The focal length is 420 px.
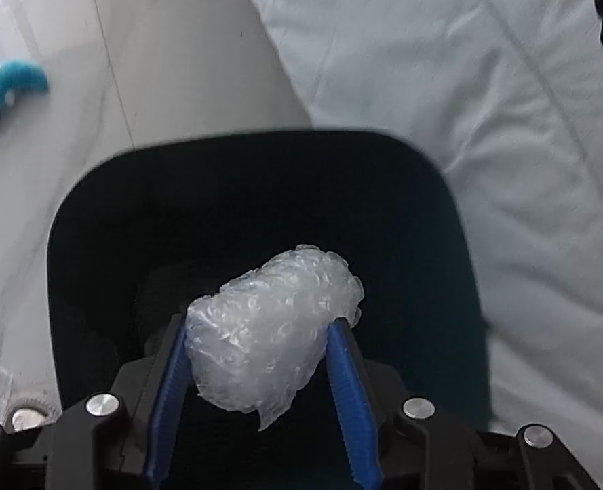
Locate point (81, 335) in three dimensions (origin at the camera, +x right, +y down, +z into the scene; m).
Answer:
(-0.097, 0.042, 0.165)

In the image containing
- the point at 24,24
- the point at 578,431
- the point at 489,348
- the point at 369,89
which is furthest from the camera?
the point at 24,24

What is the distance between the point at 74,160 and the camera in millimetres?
431

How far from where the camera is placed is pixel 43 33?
17.36 inches

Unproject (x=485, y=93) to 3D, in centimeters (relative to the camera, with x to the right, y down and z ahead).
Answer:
(9.1, -7.2, 17.9)

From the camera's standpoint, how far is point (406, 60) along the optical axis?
0.21 meters

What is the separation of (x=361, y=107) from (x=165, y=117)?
11.90 inches

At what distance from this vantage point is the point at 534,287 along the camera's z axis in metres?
0.19

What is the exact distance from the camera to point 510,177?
185 mm

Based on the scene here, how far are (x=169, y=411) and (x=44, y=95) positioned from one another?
507mm

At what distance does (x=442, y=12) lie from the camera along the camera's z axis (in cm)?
17.8

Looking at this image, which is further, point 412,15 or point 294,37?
point 294,37

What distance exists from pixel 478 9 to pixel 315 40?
13.9 cm

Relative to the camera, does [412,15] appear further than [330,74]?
No

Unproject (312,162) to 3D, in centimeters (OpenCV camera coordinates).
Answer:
(0.6, -4.2, 21.4)

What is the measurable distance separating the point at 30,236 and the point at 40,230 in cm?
1.4

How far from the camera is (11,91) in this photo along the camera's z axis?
15.63 inches

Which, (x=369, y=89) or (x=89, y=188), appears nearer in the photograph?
(x=89, y=188)

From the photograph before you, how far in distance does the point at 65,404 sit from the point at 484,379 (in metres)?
0.22

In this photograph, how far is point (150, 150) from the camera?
0.593 feet

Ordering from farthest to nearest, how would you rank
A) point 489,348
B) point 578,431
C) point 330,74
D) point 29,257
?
point 29,257 → point 330,74 → point 489,348 → point 578,431

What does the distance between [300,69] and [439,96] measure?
14.1 cm

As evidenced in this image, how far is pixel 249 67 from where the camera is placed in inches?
20.52
